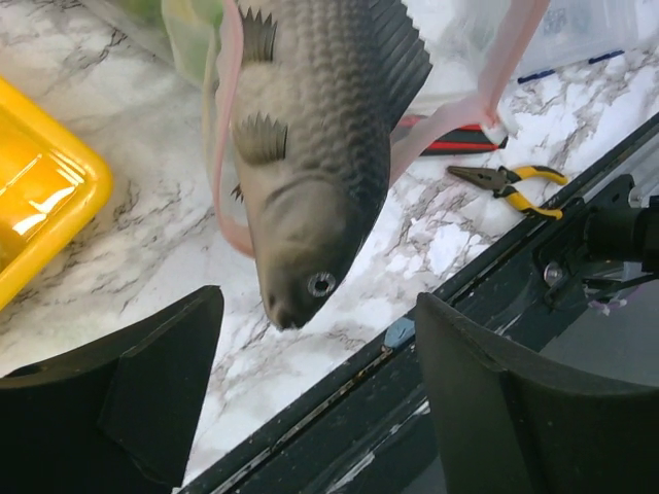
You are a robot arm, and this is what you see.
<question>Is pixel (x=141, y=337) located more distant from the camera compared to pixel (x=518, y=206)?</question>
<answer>no</answer>
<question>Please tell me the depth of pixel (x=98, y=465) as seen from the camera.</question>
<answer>It's 0.074 metres away.</answer>
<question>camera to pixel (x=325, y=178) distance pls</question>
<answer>That's 0.128 metres.</answer>
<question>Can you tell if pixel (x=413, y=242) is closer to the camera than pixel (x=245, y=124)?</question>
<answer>no</answer>
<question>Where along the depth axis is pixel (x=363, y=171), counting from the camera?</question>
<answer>It's about 0.130 metres away.</answer>
